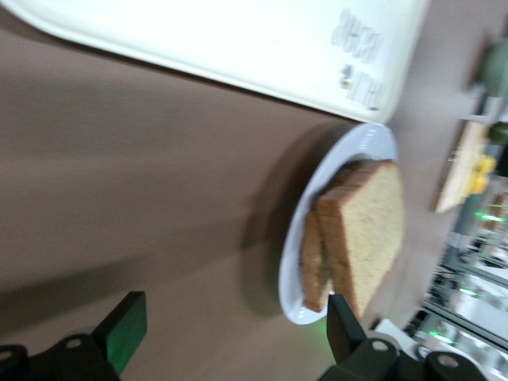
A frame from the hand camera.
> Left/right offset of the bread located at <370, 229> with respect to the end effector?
10.9 cm to the right.
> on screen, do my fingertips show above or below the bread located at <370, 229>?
Below.
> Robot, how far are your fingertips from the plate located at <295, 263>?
11.7 cm.
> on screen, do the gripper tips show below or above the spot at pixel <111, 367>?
Above.
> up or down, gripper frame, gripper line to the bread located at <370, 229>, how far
2.2 cm up.
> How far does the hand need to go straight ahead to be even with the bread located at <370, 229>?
10.6 cm.
